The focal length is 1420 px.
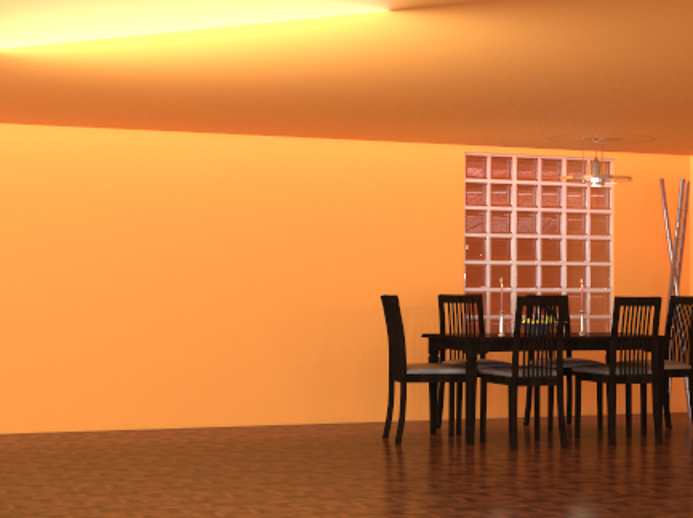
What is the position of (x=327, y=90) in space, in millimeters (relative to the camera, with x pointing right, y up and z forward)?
(-82, 747, 6295)

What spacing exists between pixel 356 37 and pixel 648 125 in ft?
9.69

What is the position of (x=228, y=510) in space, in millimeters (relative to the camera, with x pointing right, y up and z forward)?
(-440, -948, 5440)

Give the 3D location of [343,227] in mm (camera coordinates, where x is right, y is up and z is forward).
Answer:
(-15, 195, 8857)

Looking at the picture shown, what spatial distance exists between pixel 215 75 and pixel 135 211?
2.70m

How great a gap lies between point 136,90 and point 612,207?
4067mm

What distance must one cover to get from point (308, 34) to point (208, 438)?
3592 millimetres

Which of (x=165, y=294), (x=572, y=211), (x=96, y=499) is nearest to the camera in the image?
(x=96, y=499)

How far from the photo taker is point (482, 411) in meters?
7.76

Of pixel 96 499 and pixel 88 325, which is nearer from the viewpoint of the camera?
pixel 96 499

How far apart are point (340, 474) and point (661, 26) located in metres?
2.77

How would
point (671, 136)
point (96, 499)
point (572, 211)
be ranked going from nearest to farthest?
point (96, 499) → point (671, 136) → point (572, 211)

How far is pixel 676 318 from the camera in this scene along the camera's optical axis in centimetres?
922

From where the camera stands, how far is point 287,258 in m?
8.75

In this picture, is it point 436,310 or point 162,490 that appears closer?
point 162,490

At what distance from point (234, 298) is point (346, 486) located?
278 centimetres

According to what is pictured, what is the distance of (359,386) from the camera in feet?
29.1

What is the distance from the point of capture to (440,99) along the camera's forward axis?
21.5ft

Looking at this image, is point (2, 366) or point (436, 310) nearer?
point (2, 366)

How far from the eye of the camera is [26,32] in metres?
4.99

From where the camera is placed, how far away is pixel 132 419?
27.8ft

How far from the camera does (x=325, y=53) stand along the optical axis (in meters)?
5.29

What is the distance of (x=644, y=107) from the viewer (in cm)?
670
